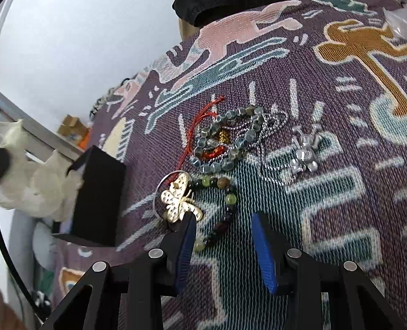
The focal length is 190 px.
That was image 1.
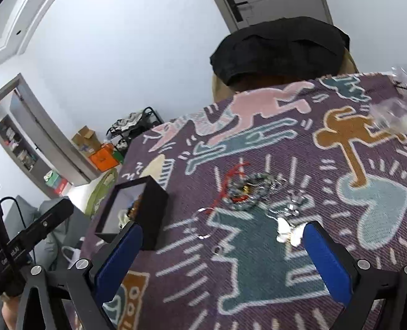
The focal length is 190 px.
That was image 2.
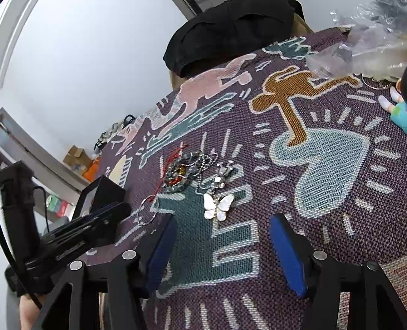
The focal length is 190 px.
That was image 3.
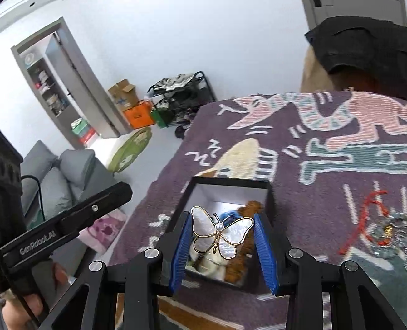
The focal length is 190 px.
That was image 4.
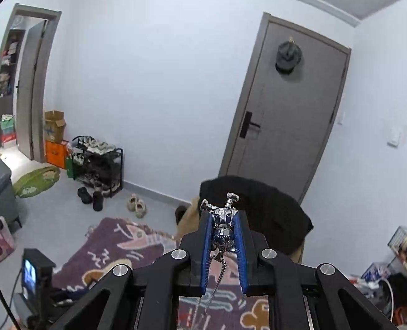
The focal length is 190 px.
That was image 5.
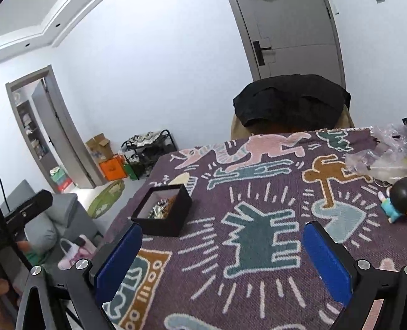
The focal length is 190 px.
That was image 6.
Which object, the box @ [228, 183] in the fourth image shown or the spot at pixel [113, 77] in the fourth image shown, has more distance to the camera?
the spot at pixel [113, 77] in the fourth image shown
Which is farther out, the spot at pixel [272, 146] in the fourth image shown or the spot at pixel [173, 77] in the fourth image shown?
the spot at pixel [173, 77] in the fourth image shown
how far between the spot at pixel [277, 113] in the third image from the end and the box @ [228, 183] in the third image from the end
about 8.8 inches
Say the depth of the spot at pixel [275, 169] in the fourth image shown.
about 10.9 inches
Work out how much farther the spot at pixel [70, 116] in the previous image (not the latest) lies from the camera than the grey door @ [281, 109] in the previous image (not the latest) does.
about 16.1 inches
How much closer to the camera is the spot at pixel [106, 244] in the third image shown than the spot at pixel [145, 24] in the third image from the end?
46.4 inches
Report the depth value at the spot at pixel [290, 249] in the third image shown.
about 3.0 inches
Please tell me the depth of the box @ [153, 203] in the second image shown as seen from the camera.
about 12.4 inches
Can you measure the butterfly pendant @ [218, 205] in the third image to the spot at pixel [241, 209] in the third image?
about 1.0 inches
